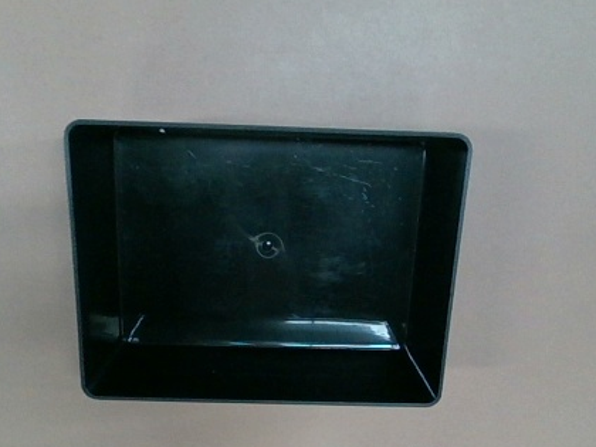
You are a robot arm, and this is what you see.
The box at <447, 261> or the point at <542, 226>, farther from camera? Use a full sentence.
Measured from the camera, the farther of the box at <447, 261> and the point at <542, 226> is the point at <542, 226>.
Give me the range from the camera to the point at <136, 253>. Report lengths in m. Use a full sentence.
In camera coordinates, the point at <136, 253> has a depth of 0.548 meters.
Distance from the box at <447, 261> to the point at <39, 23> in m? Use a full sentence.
The point at <39, 23> and the box at <447, 261> are 0.424 meters apart.
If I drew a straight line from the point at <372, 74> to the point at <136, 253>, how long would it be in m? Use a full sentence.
The real-world distance between the point at <372, 74> and the point at <136, 253> is approximately 0.287 meters.
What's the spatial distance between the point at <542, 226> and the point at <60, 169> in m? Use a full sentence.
Between the point at <542, 226> and the point at <60, 169>, the distance is 0.480 meters.
